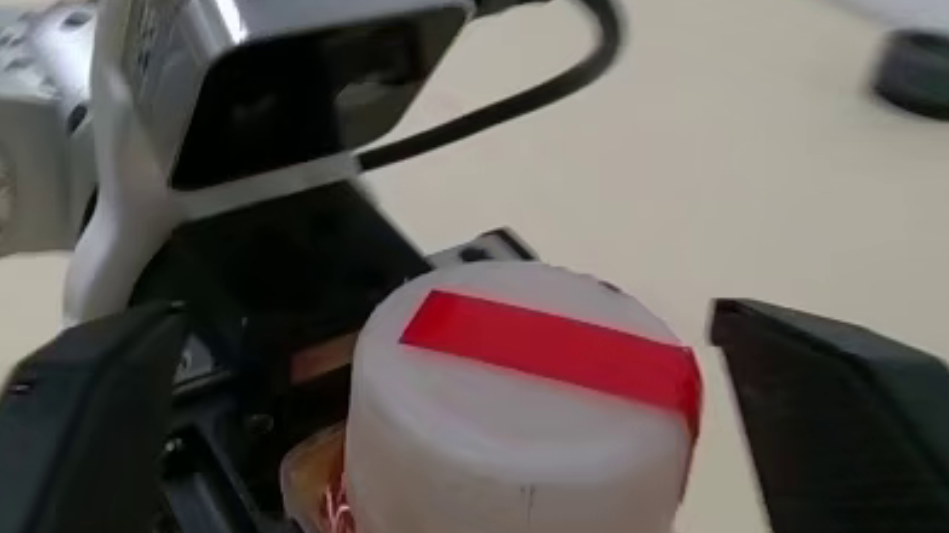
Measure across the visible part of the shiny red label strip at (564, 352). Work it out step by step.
True size ≈ 3.3 cm
Opposite edges: (421, 306), (700, 396)
Size in pixels = √((700 - 421)² + (396 - 306)²) = 293 px
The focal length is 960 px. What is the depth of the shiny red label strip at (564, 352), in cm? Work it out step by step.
Depth = focal length × true size / size in pixels = 960 × 3.3 / 293 = 10.8 cm
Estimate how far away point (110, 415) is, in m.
0.077
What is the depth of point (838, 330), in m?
0.088
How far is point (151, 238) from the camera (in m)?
0.172
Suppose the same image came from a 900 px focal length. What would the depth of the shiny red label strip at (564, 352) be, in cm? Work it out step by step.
Depth = focal length × true size / size in pixels = 900 × 3.3 / 293 = 10.1 cm
